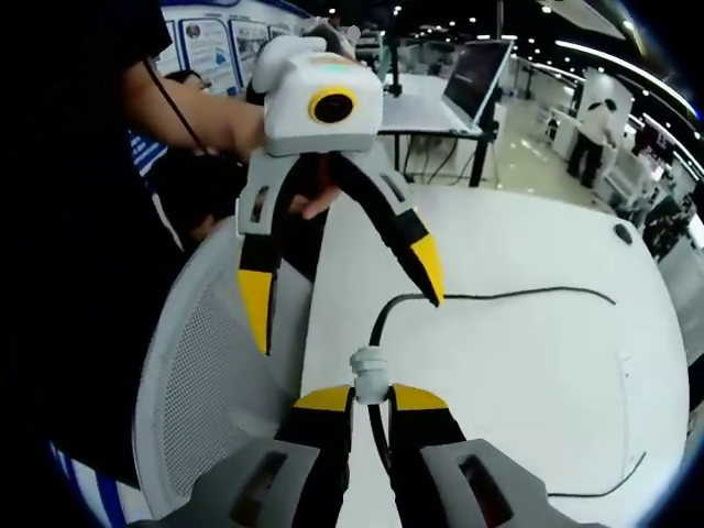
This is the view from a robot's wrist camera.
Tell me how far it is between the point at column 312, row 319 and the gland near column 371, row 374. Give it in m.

about 0.226 m

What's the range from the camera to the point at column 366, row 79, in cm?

about 9.8 cm

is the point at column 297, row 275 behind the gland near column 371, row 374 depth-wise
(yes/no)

yes

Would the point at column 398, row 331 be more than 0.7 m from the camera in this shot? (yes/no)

no

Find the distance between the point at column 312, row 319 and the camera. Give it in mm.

about 326 mm

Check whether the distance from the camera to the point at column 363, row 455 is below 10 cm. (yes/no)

no

